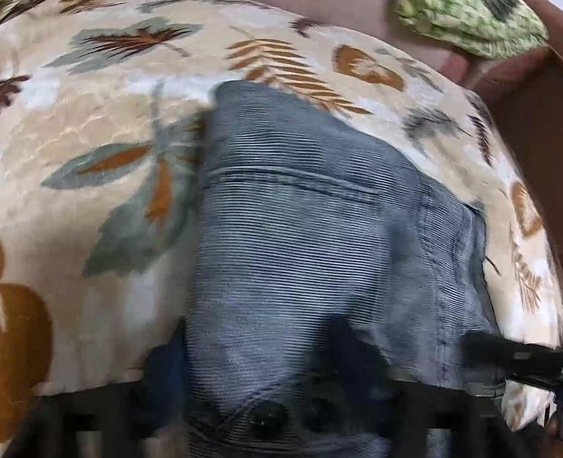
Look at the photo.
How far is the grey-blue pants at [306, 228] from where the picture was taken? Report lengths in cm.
10.8 centimetres
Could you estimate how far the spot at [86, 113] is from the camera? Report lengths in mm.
152 millimetres
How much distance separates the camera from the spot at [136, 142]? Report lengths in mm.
155 millimetres
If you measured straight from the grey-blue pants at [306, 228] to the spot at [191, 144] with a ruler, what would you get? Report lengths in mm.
106 millimetres
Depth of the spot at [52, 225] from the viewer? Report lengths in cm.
11.3 centimetres
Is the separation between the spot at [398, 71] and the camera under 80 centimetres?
yep
